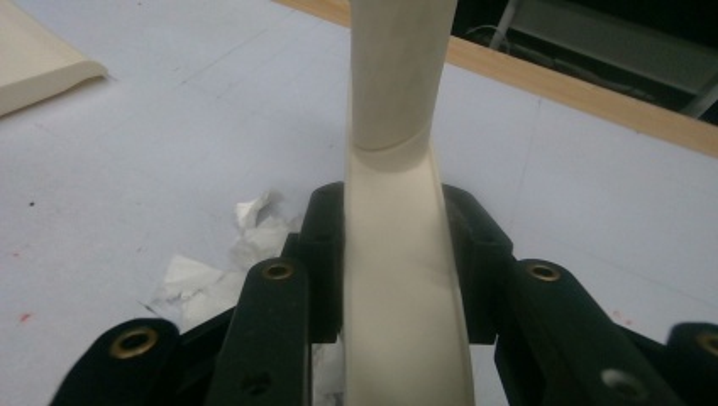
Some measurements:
Q: What is the depth value of pixel x=407, y=215?
A. 3.7 inches
B. 0.8 inches
C. 1.8 inches
A: A. 3.7 inches
Q: What is the depth value of the scraps at pixel x=215, y=274?
A. 12.4 inches
B. 2.0 inches
C. 3.7 inches
D. 6.8 inches
A: D. 6.8 inches
Q: What is the depth value of pixel x=590, y=21?
A. 23.8 inches
B. 11.0 inches
C. 51.6 inches
D. 5.1 inches
A: C. 51.6 inches
